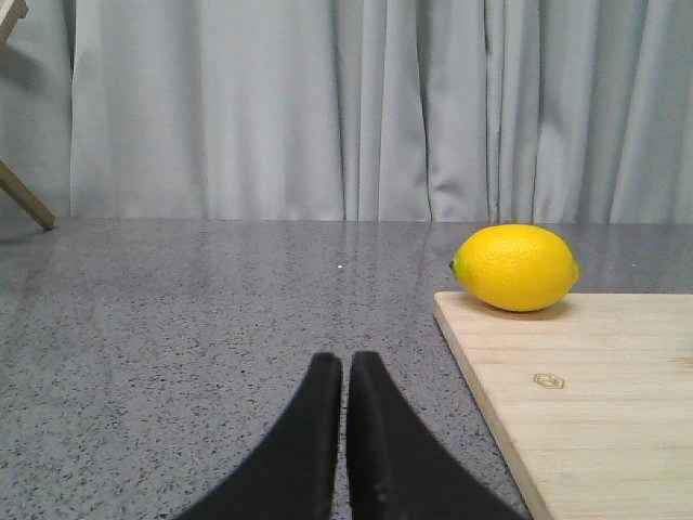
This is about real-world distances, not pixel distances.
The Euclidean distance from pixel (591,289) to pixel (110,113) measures 60 cm.
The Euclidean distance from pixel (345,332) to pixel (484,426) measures 14 cm.
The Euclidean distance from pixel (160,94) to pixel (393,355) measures 50 cm.
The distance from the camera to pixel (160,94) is 69 cm.
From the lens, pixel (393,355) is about 37 cm away.
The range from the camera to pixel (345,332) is 41 cm.
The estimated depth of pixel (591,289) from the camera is 51 cm.
